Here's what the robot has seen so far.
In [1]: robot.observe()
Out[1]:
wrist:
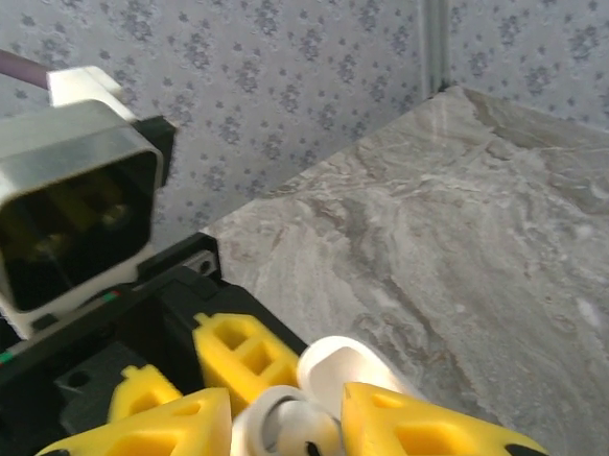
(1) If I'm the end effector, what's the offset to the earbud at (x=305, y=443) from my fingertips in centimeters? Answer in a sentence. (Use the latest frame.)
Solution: I can touch the earbud at (x=305, y=443) with my fingertips by moving 0.5 centimeters to the right, 1.0 centimeters down and 0.3 centimeters back.
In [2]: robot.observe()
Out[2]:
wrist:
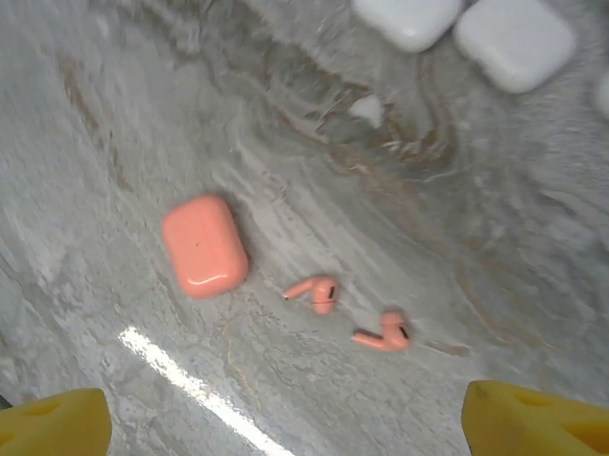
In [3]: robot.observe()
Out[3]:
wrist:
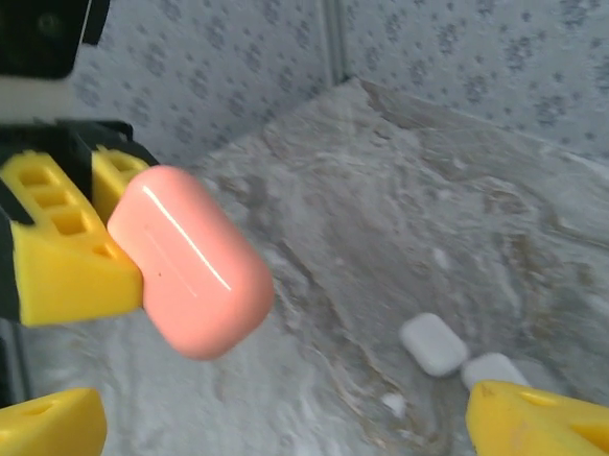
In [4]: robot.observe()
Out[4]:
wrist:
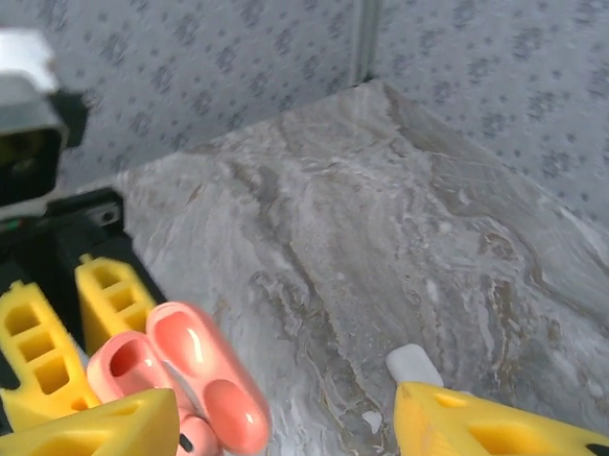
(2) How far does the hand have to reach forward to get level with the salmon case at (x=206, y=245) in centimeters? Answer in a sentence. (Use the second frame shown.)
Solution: Along where the gripper points, the separation between its tips and the salmon case at (x=206, y=245) is 14.7 centimeters.
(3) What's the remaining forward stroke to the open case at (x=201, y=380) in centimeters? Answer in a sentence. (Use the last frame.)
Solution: Only counting the approach direction, the open case at (x=201, y=380) is forward of the fingertip plane by 3.7 centimeters.
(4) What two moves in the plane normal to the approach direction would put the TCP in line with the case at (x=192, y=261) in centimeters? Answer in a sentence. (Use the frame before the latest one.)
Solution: Lining the jaws up with the case at (x=192, y=261) requires a translation of 2.6 centimeters to the left and 2.0 centimeters up.
